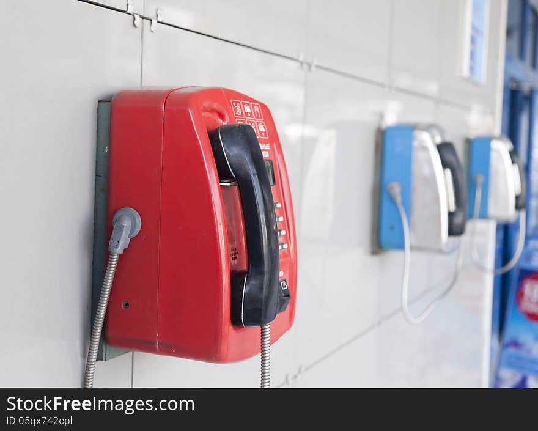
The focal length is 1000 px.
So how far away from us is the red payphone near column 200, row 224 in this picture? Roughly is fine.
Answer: That's 101 cm.
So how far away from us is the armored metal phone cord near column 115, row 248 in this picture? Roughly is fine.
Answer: That's 101 cm.
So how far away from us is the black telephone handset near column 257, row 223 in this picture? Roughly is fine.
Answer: That's 104 cm.
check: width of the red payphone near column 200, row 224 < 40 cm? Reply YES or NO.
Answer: YES
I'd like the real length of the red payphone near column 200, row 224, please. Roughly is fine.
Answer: around 28 cm
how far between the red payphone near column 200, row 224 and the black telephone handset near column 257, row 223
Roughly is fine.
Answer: Close to 6 cm.
